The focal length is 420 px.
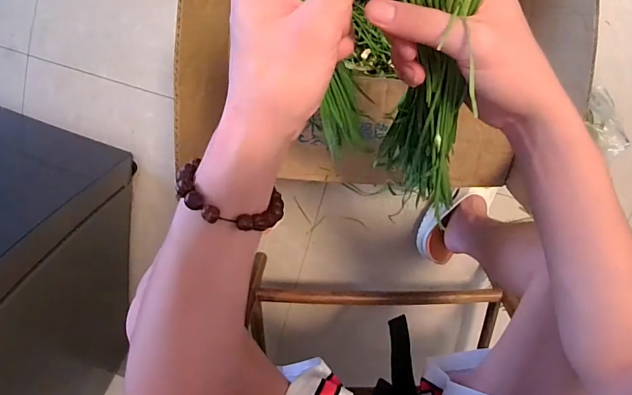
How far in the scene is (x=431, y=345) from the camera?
3.665ft

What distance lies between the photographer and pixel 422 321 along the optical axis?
1.109 m

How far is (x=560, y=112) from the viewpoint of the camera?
21.4 cm

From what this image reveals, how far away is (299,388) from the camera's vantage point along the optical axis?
431 millimetres

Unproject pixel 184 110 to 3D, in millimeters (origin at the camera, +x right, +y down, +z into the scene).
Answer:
(-125, -79, 376)

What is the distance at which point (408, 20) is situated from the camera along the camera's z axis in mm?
204

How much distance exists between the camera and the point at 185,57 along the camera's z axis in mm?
360

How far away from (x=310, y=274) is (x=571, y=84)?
71.0 cm

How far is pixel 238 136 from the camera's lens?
21.8 cm

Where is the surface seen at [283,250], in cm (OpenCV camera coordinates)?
(-7.3, 12.0, 93.6)

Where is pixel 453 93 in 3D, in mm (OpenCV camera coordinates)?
(88, -66, 251)

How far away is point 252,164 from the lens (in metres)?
0.223

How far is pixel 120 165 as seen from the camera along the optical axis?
0.794m
